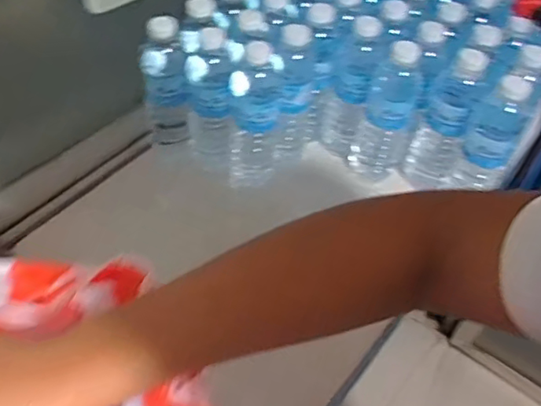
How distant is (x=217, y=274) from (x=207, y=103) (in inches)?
18.02

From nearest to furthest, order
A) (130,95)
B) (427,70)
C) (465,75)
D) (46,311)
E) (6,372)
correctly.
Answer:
(6,372), (46,311), (465,75), (427,70), (130,95)

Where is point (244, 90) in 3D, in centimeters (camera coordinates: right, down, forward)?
(-3.3, -14.6, 75.0)

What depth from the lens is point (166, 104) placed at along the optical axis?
0.775 m

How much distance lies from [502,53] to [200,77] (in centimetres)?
39.8

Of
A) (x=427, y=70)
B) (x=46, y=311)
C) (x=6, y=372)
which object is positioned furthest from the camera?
(x=427, y=70)

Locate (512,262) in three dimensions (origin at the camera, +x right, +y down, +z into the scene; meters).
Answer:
(0.122, 0.030, 0.299)

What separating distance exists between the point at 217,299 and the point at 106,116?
2.076ft

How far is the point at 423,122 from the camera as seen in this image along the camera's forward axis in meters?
0.755

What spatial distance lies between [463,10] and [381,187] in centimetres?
25.8

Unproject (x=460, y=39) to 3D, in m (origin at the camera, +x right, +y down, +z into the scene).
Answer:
(0.242, -0.209, 0.753)

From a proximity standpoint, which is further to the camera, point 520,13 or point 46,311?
point 520,13

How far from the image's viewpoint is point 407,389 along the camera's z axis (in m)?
1.526

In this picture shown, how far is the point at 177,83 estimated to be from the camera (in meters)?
0.733

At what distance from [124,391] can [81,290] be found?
75mm

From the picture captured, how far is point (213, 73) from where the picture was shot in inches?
30.54

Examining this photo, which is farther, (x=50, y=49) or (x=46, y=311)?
(x=50, y=49)

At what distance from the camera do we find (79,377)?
0.925 ft

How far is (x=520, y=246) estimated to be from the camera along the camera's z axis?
0.972 ft

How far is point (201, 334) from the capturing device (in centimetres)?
30.8

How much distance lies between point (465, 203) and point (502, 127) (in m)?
0.450

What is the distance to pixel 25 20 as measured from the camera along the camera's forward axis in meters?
0.818
